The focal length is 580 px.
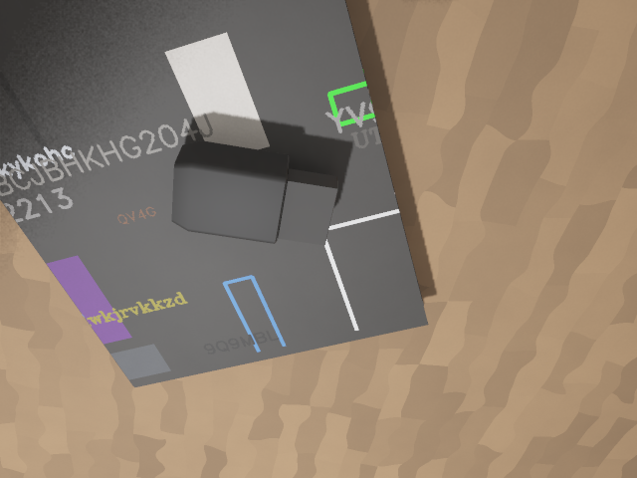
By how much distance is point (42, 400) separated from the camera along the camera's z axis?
0.303m

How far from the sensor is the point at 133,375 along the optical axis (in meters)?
0.272

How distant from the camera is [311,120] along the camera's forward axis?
0.199 meters

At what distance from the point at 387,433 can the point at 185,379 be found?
0.377 feet

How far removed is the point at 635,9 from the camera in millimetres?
192

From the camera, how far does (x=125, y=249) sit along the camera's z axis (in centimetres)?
23.0

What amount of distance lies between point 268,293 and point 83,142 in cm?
9.3

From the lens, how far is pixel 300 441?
0.323 m

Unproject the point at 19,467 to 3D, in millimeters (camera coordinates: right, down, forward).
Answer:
(-175, 134, 337)

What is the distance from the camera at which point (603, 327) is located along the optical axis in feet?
0.898

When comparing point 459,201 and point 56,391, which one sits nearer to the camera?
point 459,201

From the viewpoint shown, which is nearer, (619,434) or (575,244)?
(575,244)

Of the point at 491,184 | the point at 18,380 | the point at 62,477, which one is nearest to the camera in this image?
the point at 491,184

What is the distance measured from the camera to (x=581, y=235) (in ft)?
0.799

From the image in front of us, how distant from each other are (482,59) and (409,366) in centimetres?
15.5

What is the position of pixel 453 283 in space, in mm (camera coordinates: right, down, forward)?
(61, 20, 258)

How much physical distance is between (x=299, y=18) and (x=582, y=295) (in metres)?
0.178
